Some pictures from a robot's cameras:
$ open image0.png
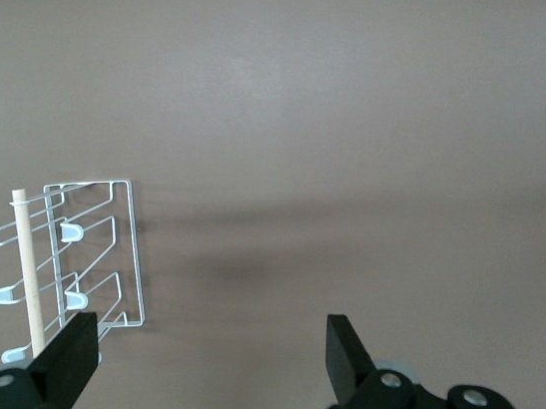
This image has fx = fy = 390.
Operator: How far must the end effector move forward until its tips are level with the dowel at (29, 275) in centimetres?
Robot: 26 centimeters
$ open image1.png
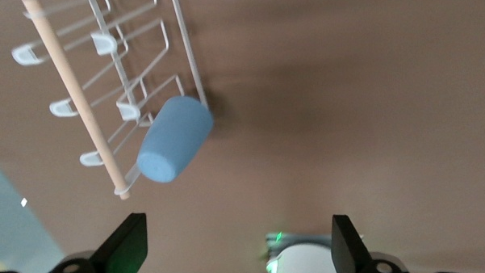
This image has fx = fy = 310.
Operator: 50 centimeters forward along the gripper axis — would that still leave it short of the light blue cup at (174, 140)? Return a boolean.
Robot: false
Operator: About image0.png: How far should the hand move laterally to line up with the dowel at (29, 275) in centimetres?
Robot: 22 centimeters left
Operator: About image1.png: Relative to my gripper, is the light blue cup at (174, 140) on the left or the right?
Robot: left
